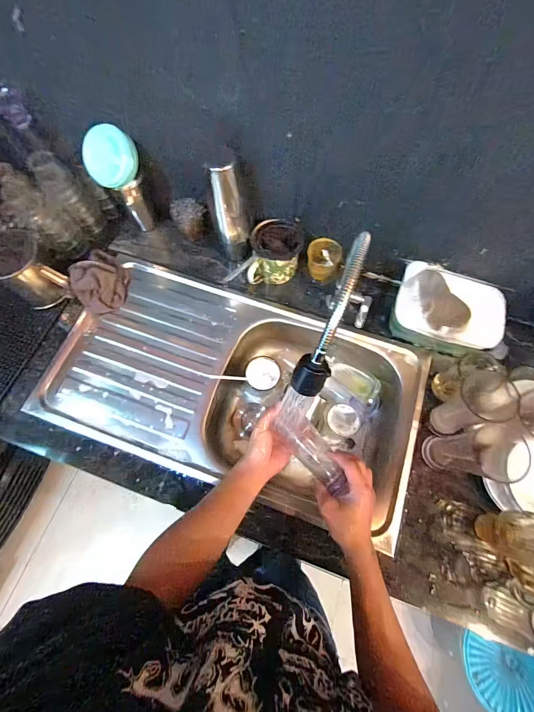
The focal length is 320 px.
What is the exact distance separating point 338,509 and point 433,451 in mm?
238

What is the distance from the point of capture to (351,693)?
288 millimetres

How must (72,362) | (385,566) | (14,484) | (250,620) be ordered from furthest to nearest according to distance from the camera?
1. (14,484)
2. (72,362)
3. (385,566)
4. (250,620)

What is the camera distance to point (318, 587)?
715 mm

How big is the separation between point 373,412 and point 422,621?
1.091 metres

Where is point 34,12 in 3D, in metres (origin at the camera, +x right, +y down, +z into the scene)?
(-0.399, -0.589, 0.551)

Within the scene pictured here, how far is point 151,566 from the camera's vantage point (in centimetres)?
40.4

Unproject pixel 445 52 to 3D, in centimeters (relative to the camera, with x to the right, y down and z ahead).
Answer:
(27.0, -45.8, 48.6)

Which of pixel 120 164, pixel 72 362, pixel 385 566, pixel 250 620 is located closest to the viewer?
pixel 250 620

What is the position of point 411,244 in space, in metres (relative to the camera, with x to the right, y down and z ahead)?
(0.297, -0.230, 0.660)

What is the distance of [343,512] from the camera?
1.540 ft

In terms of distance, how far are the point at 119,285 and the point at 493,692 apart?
1.550 m

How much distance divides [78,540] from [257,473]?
1.372 metres

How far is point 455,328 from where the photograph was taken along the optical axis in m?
0.599

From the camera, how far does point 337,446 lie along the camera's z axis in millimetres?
734

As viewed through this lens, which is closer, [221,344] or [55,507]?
[221,344]

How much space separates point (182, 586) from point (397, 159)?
768 mm

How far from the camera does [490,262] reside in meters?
0.617

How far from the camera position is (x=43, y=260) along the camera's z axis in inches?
26.32

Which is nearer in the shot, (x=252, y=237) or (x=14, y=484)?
(x=252, y=237)

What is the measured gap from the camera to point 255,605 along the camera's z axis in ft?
1.096

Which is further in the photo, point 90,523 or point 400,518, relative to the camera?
point 90,523

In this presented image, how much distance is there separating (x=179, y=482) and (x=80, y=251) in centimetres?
56.3
